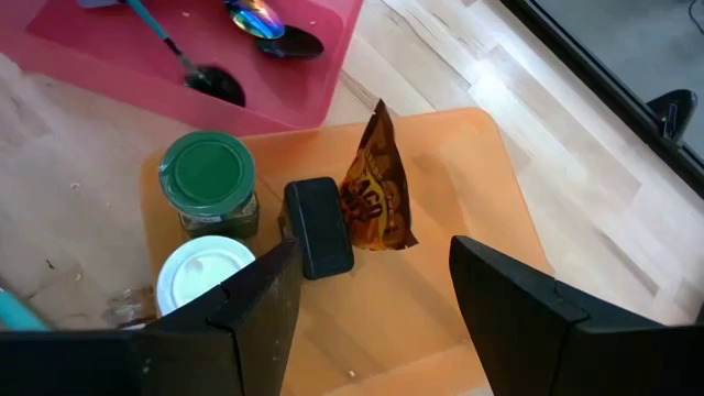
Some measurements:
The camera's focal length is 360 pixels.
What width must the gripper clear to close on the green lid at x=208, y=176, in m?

About 0.044m.

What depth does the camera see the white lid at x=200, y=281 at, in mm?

About 159mm.

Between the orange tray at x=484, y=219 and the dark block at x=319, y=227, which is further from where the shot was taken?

The orange tray.

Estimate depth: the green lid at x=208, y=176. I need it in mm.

About 174mm.

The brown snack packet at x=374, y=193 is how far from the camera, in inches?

About 8.6in.

